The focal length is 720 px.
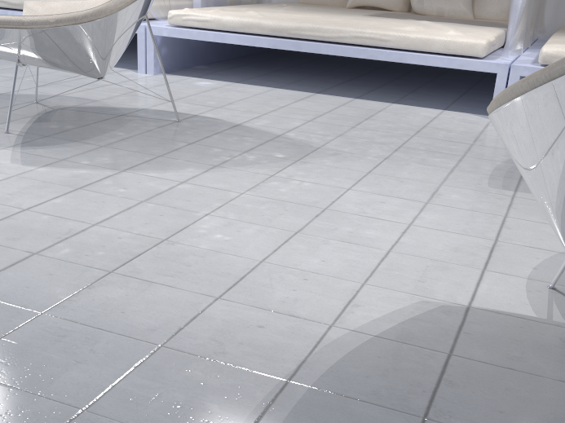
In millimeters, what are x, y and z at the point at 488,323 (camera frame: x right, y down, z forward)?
(464, 253, 1615)

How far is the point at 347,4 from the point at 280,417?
5.01 m

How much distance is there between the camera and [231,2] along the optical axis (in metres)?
5.58

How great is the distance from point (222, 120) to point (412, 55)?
1184mm

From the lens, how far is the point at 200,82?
4478 millimetres

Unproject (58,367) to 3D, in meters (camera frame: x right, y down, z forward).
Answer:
(-0.42, 0.29, 1.34)

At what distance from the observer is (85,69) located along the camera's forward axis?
10.0 ft

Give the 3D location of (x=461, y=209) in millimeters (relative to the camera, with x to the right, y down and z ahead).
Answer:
(593, -5, 2395)

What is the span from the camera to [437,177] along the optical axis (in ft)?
9.05

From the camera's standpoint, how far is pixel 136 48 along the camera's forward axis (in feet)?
19.2

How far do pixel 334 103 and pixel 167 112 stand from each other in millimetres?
999

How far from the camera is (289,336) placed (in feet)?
4.94

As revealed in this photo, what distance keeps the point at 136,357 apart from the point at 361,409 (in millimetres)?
446

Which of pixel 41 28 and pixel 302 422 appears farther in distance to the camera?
pixel 41 28

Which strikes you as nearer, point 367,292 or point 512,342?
point 512,342

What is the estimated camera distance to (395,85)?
4867 mm

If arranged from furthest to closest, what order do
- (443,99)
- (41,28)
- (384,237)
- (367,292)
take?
(443,99) > (41,28) > (384,237) > (367,292)

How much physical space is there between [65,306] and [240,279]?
1.37 ft

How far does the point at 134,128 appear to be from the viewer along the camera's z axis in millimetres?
3219

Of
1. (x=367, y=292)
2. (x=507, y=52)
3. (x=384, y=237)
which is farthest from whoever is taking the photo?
(x=507, y=52)

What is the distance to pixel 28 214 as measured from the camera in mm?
2104

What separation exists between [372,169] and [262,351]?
1.48 metres

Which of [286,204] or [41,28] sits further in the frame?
[41,28]
